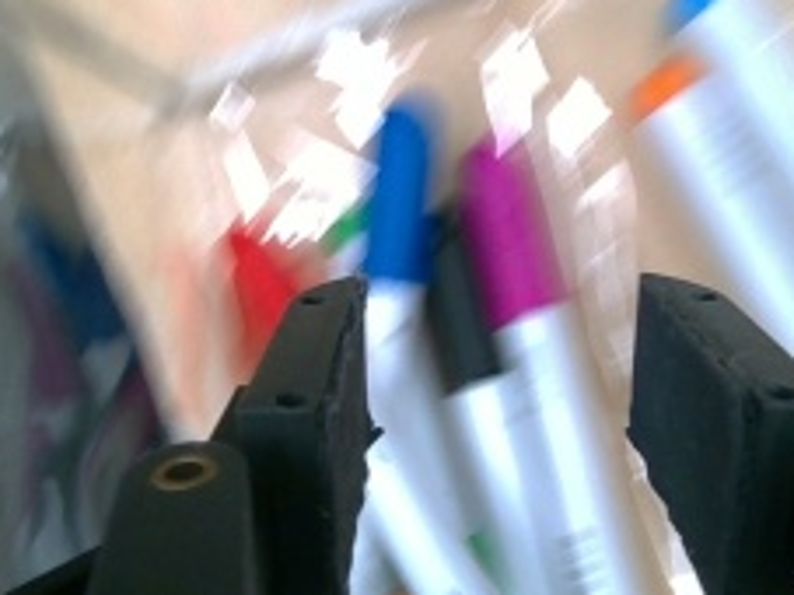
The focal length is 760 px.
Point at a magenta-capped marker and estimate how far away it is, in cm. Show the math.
Pixel: (505, 229)
Opposite edges: (480, 144), (527, 309)
Apparent size = sqrt((527 - 480)^2 + (309 - 144)^2) = 172 px
Real size ≈ 4.5 cm
Depth = focal length * real size / apparent size = 760 * 4.5 / 172 = 19.9 cm
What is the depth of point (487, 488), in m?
0.19
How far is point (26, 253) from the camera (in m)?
0.28
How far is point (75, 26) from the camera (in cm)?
23.3
